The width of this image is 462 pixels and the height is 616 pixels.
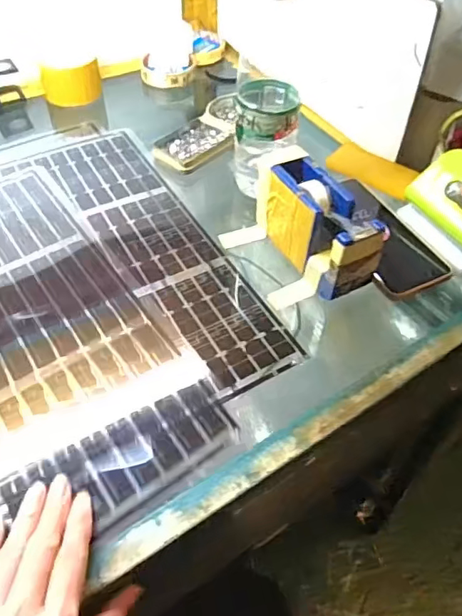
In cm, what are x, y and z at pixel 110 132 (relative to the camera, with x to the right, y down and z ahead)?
(-15.6, -22.6, 64.1)

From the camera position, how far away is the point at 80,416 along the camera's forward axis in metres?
0.395

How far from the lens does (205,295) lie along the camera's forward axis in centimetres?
47.2

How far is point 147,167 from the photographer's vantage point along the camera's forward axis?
0.599 m

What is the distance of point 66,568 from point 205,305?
0.746ft

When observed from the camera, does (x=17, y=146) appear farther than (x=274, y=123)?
Yes

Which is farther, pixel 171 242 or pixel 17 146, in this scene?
pixel 17 146

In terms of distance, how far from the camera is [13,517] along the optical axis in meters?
0.346

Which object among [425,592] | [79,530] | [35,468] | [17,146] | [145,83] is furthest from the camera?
[425,592]

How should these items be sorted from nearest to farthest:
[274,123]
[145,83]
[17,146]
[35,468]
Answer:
[35,468] → [274,123] → [17,146] → [145,83]

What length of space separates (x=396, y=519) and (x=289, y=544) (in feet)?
0.777

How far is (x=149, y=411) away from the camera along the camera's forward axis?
0.397 m

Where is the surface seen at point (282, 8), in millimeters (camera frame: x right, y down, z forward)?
(70, -406, 659)

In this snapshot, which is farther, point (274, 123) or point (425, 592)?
point (425, 592)

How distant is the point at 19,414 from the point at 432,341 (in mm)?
345

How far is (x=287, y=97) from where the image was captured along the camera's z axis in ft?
1.697

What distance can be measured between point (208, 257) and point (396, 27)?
1.031 ft

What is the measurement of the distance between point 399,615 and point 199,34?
1.134m

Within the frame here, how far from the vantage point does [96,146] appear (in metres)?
0.619

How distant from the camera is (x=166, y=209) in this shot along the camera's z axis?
54.9 cm

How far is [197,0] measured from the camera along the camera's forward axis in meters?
0.789

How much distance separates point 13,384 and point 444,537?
3.396 ft

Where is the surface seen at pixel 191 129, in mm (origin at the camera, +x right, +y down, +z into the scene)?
(-51, -230, 638)
